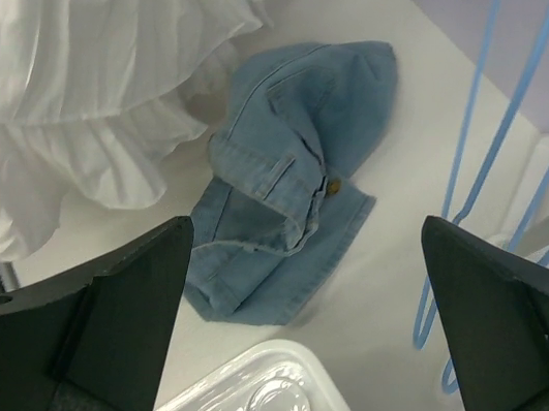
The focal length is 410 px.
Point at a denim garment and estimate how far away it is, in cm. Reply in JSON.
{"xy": [286, 200], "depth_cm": 41.4}
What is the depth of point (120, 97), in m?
0.327
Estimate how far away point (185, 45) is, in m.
0.355
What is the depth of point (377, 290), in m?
0.507
